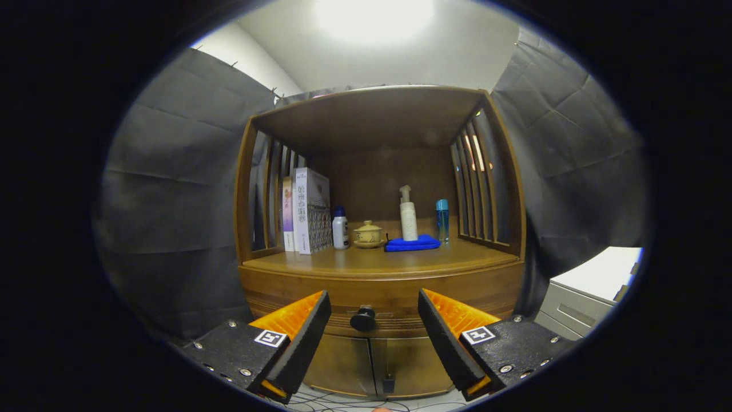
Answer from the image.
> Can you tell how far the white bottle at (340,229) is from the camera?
Approx. 49.8 centimetres
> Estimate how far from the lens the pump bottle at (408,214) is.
Approx. 52.3 centimetres
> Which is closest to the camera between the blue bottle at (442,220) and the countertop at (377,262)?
The countertop
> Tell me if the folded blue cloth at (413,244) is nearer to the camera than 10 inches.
No
